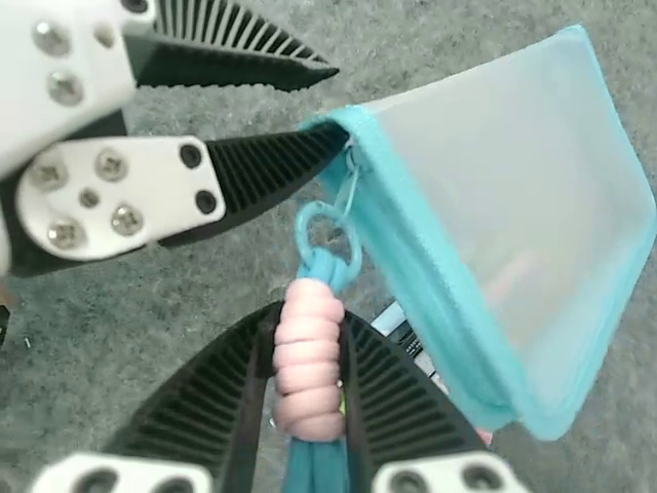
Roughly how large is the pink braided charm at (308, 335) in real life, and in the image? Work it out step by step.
Physical size ≈ 3.9 cm
Edges: (308, 441), (309, 278)
Size in pixels = √((309 − 308)² + (441 − 278)²) = 163 px
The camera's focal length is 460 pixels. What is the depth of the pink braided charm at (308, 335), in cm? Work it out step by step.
Depth = focal length × physical size / size in pixels = 460 × 3.9 / 163 = 11.0 cm
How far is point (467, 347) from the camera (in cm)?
14.1
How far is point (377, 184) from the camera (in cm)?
13.7
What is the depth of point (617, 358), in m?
0.270
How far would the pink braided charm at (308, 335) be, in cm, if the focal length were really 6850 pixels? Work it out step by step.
Depth = focal length × physical size / size in pixels = 6850 × 3.9 / 163 = 163.9 cm
